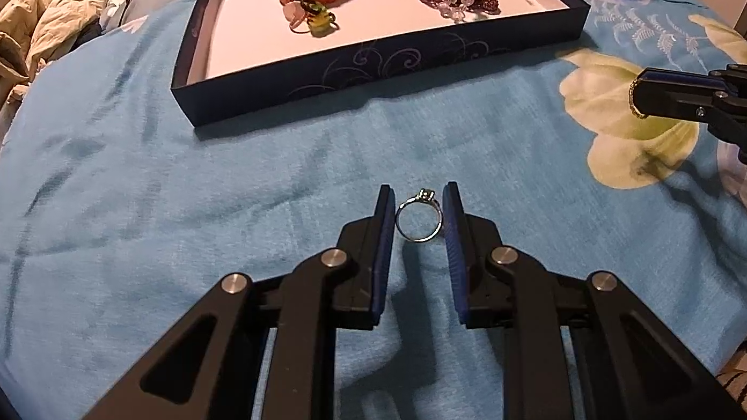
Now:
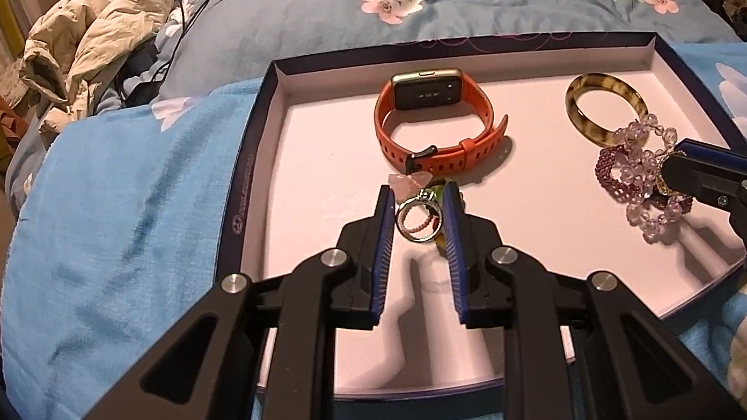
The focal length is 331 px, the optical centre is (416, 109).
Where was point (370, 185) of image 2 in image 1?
[273, 18]
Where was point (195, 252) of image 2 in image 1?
[160, 76]
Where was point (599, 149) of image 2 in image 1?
out of view
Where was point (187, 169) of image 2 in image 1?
[154, 42]
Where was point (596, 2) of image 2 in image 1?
out of view
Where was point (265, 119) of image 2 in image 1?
out of view
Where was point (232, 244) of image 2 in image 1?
[190, 40]
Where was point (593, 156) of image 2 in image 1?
out of view
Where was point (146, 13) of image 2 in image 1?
out of view
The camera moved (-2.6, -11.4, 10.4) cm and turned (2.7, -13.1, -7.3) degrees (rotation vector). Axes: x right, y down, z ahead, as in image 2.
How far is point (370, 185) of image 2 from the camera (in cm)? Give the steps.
Same point in image 1: (273, 18)
Lens distortion: too large to triangulate
Depth ≈ 16.9 cm
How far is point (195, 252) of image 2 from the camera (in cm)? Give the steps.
Same point in image 1: (160, 76)
Lens distortion: too large to triangulate
Depth ≈ 13.5 cm
